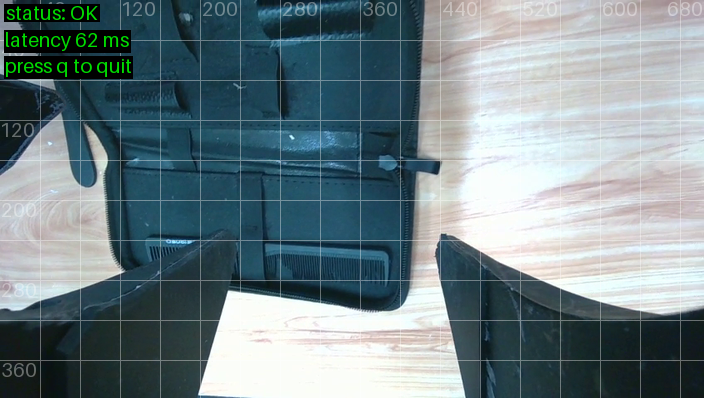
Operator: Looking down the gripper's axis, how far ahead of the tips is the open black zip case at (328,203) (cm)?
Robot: 6.4 centimetres
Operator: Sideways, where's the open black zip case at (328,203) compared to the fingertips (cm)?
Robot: 0.7 centimetres left
